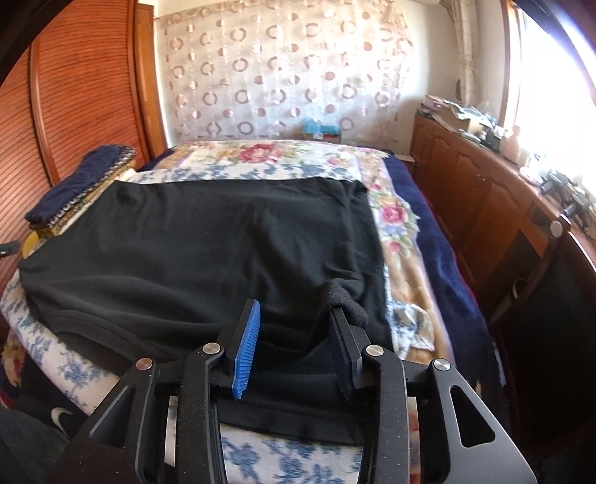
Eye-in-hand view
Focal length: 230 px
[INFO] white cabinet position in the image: white cabinet not found
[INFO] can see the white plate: no
